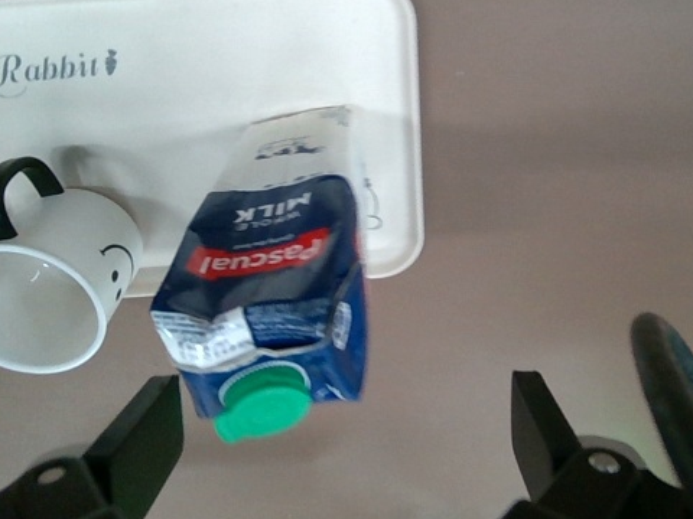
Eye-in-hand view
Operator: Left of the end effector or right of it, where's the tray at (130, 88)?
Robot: Left.
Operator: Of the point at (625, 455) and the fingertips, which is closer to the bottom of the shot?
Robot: The point at (625, 455).
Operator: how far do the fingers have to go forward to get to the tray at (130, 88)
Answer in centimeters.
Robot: 21.0 cm.
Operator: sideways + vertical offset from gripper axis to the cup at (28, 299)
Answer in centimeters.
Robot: Left: 22.2 cm, down: 4.4 cm.
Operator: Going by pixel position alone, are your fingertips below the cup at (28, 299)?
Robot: Yes.
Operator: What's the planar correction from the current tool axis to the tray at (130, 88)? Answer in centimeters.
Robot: Left: 15.1 cm, up: 9.4 cm.
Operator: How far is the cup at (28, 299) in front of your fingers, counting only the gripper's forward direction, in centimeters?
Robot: 20.1 cm.
